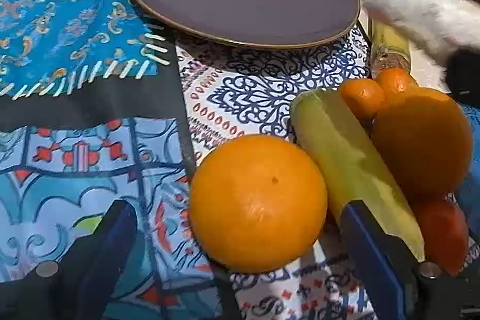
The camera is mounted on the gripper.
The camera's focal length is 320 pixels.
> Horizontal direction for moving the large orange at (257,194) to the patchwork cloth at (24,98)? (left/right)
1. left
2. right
1. left
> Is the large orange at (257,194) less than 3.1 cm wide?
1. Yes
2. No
2. No
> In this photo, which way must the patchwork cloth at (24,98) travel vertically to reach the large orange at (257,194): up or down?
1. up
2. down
2. down
